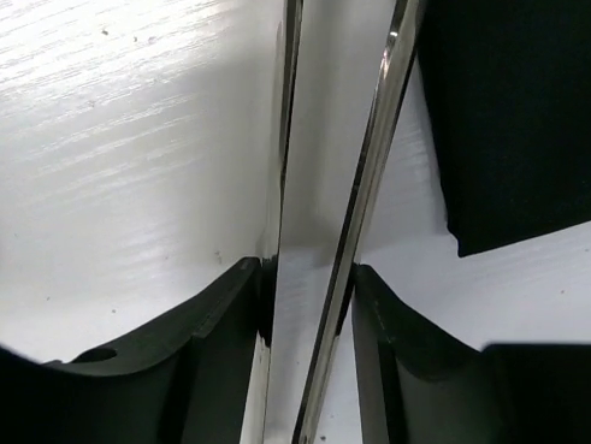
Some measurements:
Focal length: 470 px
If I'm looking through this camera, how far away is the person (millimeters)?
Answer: I can't see the person here.
what depth is the black mat at
In millimeters, please.
Answer: 126 mm
For this image, determine the depth of point column 405, row 438. In millimeters, please.
Answer: 56 mm
